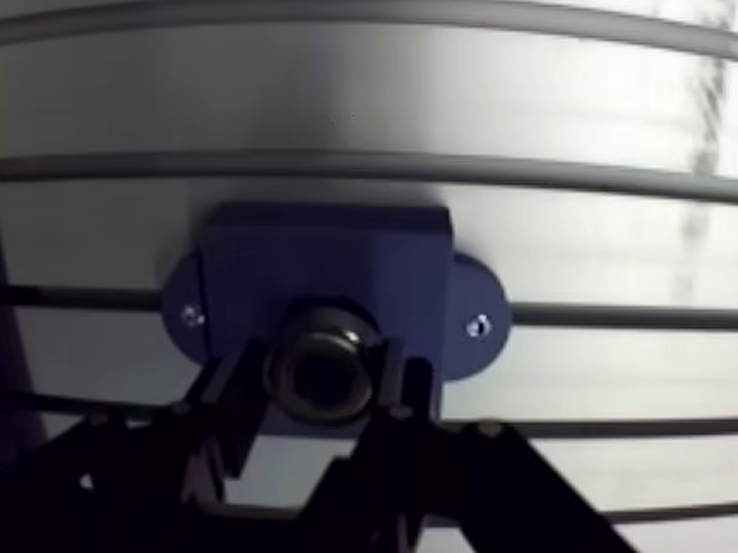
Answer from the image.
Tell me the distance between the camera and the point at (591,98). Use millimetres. Maybe 191 millimeters.
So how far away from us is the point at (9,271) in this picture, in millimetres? The point at (9,271) sits about 227 millimeters away.
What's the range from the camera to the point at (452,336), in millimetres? It's about 214 millimeters away.
